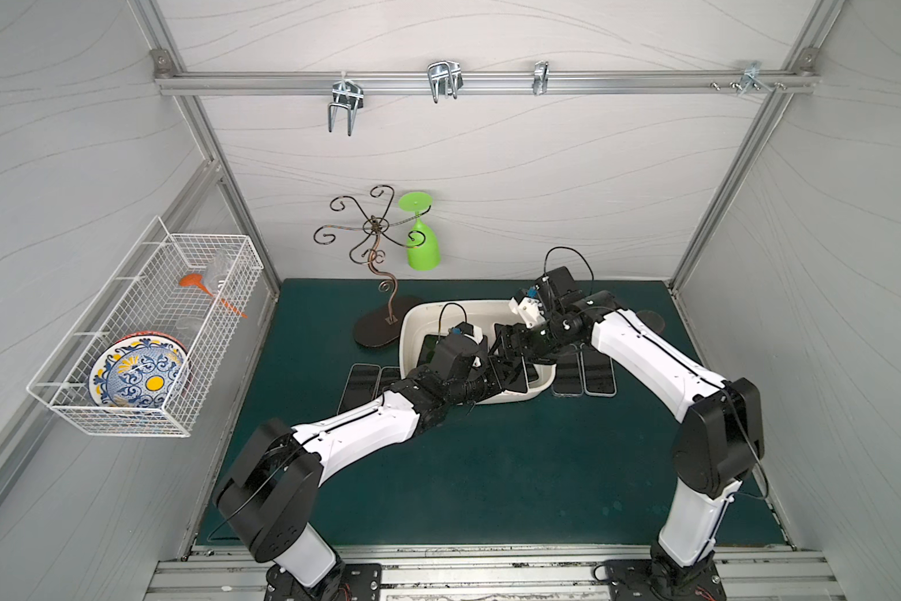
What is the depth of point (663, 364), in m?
0.547
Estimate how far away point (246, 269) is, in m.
0.770
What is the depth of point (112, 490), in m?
0.676
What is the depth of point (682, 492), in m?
0.575
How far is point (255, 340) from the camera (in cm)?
116.7
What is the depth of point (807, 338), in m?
0.811
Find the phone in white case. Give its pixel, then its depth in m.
(570, 384), 1.013 m
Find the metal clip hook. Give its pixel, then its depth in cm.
(445, 77), 78.3 cm
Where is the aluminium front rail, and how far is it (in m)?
(421, 582), 0.764 m
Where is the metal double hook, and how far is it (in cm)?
(344, 92), 79.9 cm
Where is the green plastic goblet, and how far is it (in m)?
(423, 250), 1.012 m
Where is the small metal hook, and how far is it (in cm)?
(539, 82), 79.7 cm
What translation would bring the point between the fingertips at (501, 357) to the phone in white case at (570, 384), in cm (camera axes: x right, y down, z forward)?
17.8, 7.5, 14.0
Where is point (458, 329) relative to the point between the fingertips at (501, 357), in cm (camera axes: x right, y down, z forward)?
-8.9, -6.0, -7.7
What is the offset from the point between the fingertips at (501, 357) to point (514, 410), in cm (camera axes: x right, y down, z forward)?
4.0, 13.3, 11.3
